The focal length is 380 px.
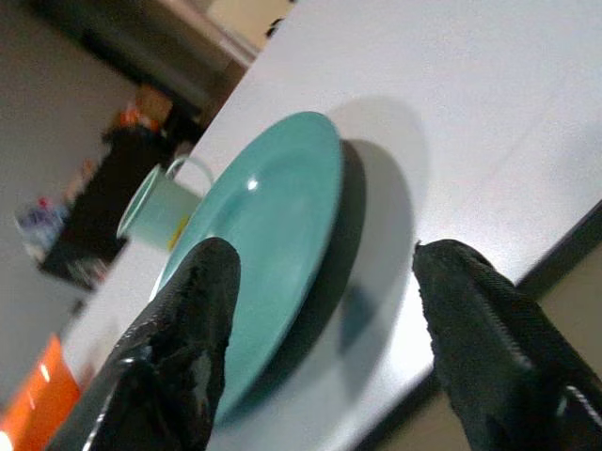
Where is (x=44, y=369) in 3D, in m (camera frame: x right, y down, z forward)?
(-0.352, 0.206, 0.533)

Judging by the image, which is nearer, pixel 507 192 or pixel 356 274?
pixel 507 192

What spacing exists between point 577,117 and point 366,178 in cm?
10.7

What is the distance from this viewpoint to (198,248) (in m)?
0.094

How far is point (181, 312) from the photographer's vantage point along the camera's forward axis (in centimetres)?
6.8

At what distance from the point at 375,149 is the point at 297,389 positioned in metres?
0.142

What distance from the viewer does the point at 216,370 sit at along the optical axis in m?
0.074

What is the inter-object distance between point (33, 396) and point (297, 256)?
0.514m

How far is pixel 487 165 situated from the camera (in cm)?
16.3

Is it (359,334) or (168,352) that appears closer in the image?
(168,352)

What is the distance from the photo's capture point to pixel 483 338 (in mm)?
68

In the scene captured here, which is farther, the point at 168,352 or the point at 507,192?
the point at 507,192

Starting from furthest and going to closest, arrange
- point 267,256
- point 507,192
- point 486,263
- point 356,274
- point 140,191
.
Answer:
point 140,191 → point 267,256 → point 356,274 → point 507,192 → point 486,263

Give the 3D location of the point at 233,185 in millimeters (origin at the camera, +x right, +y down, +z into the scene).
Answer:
(-60, -32, 352)

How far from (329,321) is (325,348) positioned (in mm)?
13

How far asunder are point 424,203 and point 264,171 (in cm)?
17.0

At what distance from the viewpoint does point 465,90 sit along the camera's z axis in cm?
19.7

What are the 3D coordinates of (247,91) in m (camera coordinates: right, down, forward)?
(-0.081, -0.206, 0.611)

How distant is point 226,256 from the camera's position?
9.4cm

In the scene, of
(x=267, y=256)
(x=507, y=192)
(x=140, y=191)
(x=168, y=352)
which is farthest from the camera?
(x=140, y=191)

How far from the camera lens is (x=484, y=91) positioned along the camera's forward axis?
0.609 feet

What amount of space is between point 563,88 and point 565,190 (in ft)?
0.160

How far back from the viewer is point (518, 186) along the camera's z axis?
14.6cm
